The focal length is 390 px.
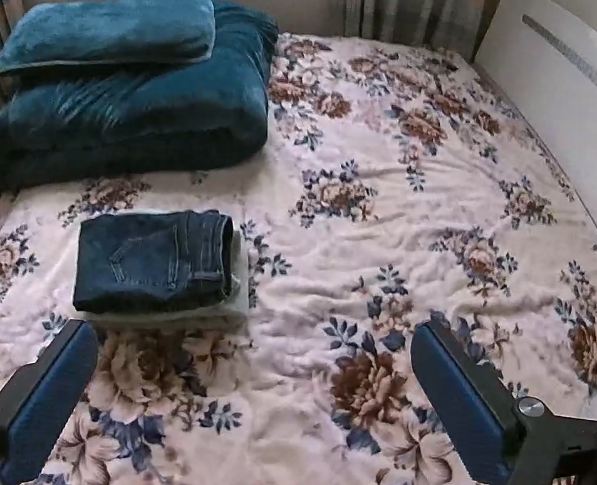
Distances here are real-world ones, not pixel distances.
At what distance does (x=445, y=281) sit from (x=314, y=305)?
0.913 ft

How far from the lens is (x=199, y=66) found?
868 millimetres

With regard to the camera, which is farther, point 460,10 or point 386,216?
point 460,10

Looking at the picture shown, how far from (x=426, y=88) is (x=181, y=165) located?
854 millimetres

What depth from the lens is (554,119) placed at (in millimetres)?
1086

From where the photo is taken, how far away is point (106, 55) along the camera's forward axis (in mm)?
819

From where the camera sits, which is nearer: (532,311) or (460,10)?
(532,311)

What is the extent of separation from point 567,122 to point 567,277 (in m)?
0.61

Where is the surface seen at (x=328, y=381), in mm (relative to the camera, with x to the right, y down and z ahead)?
(54, 232, 613)

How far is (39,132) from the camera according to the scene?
0.77 metres

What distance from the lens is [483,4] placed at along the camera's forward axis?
1351mm

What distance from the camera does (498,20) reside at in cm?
133.5

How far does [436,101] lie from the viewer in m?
1.15

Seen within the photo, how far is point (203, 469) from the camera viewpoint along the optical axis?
0.50m

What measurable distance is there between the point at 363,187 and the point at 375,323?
1.124 feet

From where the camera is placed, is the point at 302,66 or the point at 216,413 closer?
the point at 216,413

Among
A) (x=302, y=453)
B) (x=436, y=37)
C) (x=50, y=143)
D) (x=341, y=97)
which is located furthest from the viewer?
(x=436, y=37)

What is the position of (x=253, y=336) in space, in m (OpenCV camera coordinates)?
(-0.075, 0.163, 0.651)

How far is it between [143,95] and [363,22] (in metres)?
1.11

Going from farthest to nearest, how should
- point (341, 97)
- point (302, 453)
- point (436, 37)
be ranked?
1. point (436, 37)
2. point (341, 97)
3. point (302, 453)

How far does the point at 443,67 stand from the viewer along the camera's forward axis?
1.31m

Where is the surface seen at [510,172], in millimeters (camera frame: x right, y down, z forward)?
(613, -187, 973)

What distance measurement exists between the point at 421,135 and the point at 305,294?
0.61m
